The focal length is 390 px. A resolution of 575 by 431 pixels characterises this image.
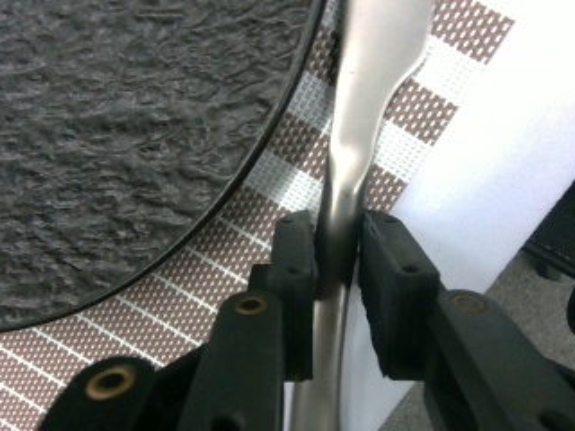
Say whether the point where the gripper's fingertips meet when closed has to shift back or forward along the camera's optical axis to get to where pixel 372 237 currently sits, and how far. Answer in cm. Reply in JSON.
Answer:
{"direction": "back", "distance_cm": 3.1}

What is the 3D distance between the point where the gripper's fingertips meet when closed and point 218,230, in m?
0.03

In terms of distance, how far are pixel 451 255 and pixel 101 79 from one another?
10.2cm

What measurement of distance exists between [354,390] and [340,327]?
0.081 feet

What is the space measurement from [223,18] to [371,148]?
45 millimetres

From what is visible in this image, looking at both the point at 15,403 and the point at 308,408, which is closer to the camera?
the point at 308,408

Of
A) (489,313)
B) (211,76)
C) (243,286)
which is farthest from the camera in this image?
(243,286)

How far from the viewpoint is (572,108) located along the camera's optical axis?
0.10 metres

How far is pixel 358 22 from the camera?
3.20 inches

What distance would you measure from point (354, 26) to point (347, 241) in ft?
0.15

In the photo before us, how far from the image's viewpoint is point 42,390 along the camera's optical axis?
13.2cm

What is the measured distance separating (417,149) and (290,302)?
2.22 inches

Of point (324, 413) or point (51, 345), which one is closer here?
point (324, 413)

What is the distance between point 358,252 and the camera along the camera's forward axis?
0.09 m

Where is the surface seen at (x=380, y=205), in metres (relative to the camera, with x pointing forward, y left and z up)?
(0.094, -0.023, 0.002)

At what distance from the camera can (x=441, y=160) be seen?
0.335 ft

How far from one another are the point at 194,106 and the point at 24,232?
5.8 centimetres

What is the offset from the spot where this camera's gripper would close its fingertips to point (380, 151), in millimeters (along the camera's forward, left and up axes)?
(-17, -9, 23)

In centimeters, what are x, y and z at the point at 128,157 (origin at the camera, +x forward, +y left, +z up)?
(9.8, 3.9, 1.4)

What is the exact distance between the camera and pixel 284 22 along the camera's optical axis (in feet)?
0.28

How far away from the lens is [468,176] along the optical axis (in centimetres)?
10.2

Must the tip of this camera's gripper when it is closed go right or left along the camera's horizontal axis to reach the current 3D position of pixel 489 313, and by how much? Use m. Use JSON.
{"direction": "right", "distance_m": 0.020}

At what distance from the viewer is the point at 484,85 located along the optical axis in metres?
0.10

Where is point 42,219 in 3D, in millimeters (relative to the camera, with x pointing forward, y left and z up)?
(104, 64, -1)

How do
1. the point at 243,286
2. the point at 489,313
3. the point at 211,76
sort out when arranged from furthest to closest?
1. the point at 243,286
2. the point at 211,76
3. the point at 489,313

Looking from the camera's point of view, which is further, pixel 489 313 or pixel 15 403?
pixel 15 403

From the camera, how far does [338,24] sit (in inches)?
3.30
